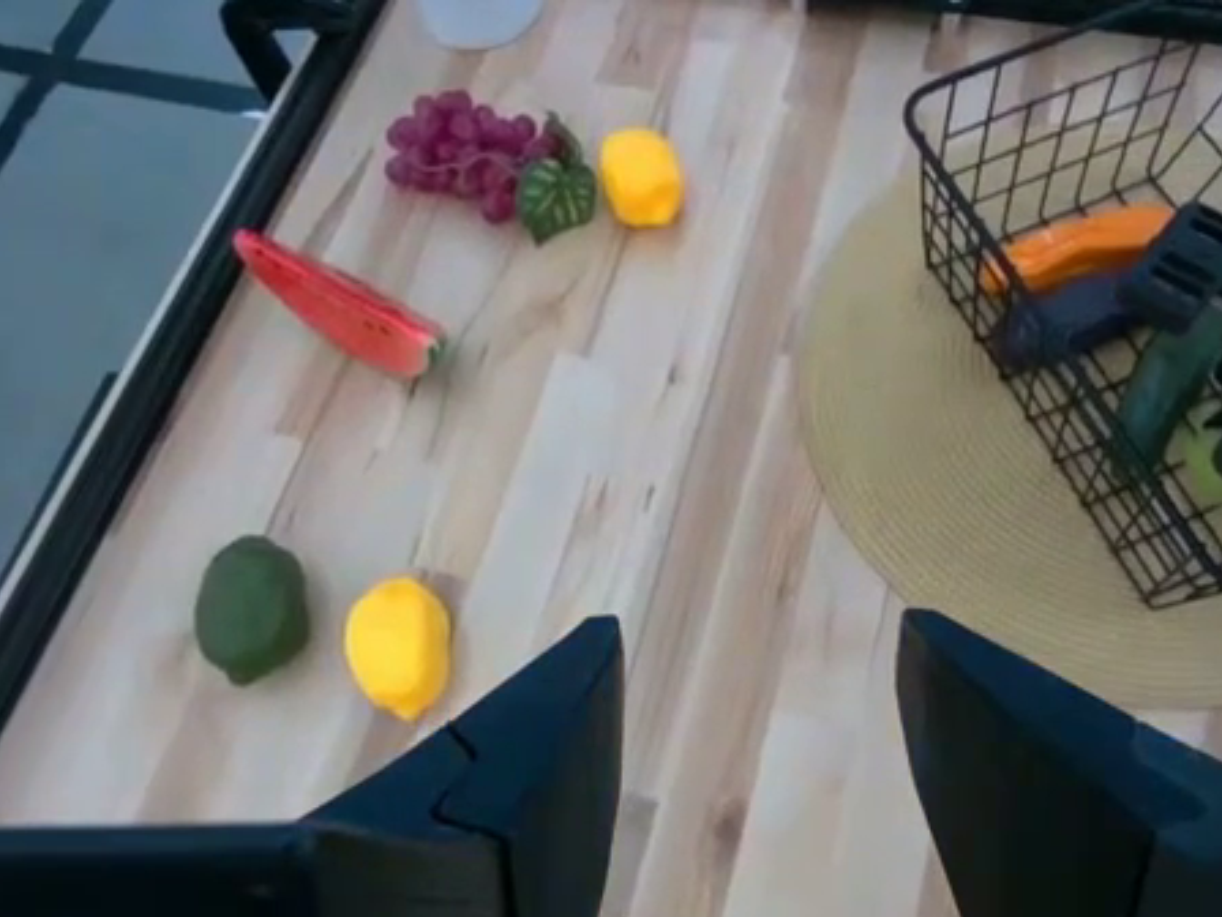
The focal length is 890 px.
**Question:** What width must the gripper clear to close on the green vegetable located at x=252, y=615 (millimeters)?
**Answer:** 63

